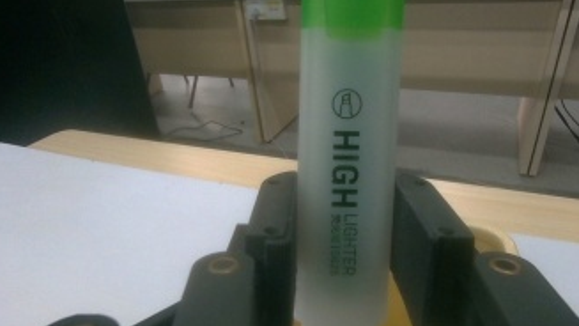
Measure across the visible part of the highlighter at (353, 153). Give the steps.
Physical span ≈ 2.2 cm
Opposite edges: (298, 152), (393, 155)
Span in pixels = √((393 - 298)² + (155 - 152)²) = 95 px
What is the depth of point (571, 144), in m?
1.765
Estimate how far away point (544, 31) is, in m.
1.312
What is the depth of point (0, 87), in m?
1.022
